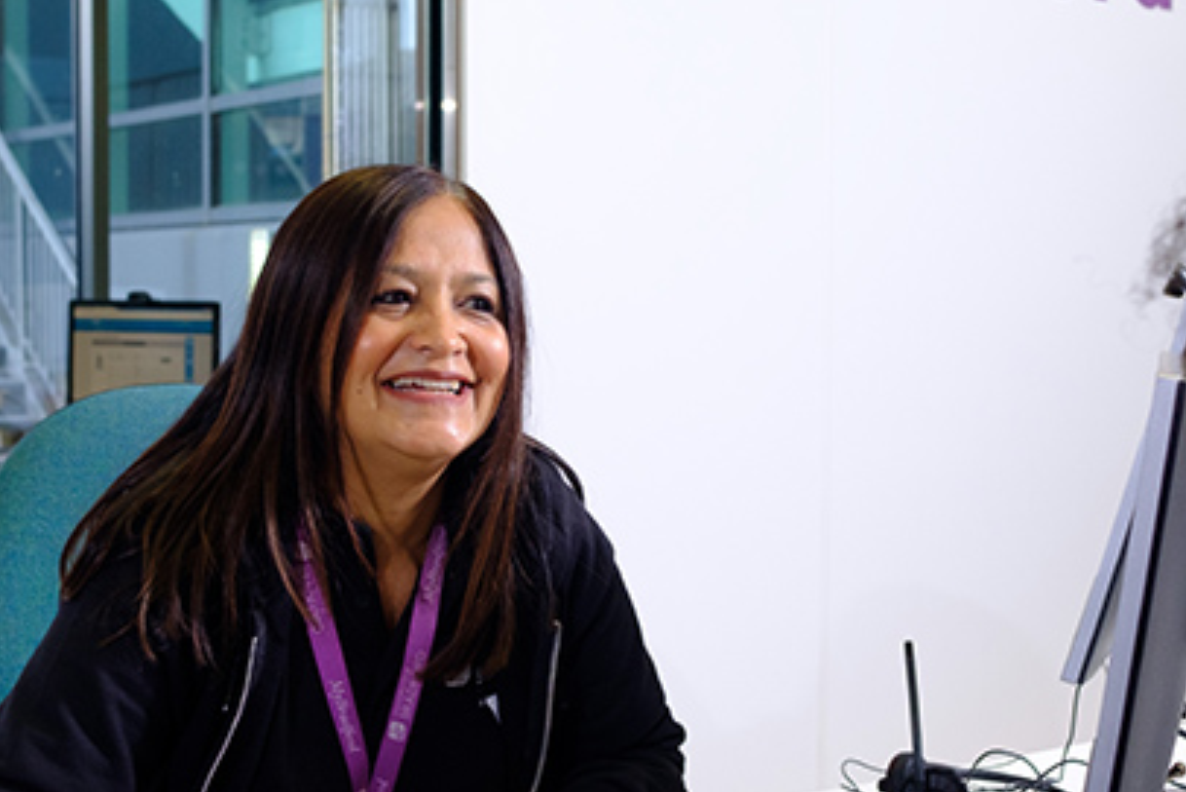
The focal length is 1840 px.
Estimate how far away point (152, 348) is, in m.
4.176
